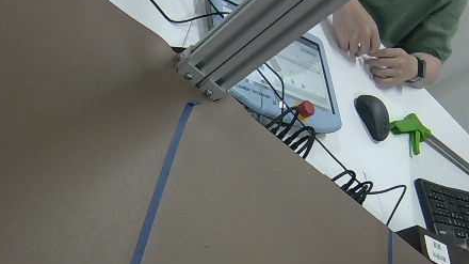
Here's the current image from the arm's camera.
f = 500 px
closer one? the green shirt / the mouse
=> mouse
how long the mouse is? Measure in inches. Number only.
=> 3.9
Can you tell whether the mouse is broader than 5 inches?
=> no
